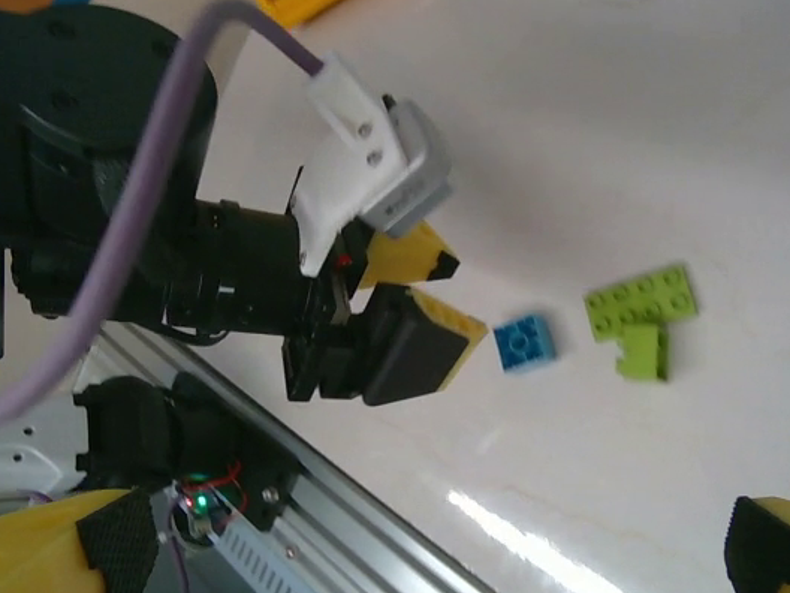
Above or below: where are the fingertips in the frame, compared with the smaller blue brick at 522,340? In the frame, the fingertips are below the smaller blue brick at 522,340.
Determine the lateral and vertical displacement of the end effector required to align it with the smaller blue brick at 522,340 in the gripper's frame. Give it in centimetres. You'd move 5.7 centimetres right and 12.5 centimetres down.
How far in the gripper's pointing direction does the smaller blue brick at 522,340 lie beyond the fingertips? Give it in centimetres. 27.7 centimetres forward.
